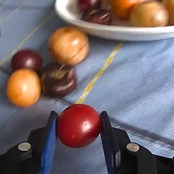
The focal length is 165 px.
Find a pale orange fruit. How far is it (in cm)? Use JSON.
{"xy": [69, 45], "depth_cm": 16.9}
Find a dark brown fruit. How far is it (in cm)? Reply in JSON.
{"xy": [58, 79], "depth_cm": 16.2}
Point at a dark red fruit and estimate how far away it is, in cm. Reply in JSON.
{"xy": [26, 61], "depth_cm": 18.1}
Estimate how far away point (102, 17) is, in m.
0.191
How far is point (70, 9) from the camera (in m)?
0.248
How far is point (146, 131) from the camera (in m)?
0.124
